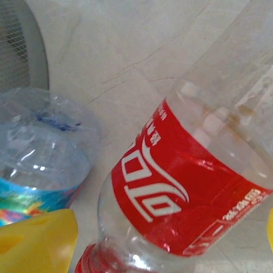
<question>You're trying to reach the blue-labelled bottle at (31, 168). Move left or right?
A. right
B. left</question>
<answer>B</answer>
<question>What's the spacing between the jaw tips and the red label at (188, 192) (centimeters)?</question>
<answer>1.9 centimeters</answer>
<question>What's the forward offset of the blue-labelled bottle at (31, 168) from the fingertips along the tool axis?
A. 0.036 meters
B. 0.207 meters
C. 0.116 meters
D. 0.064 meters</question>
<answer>A</answer>
